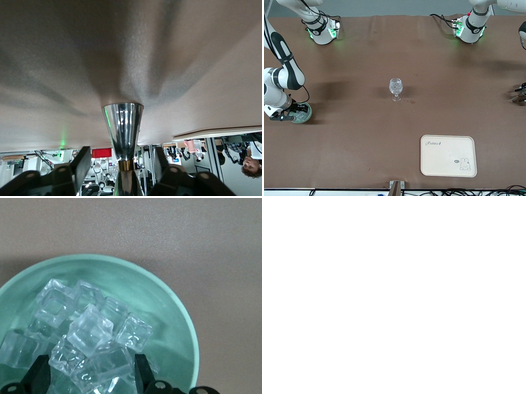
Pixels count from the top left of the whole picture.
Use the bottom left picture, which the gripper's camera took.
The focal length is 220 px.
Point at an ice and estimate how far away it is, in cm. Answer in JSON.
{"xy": [89, 329], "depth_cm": 15.4}
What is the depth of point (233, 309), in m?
0.175
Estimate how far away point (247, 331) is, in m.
0.178
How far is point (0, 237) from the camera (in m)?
0.164
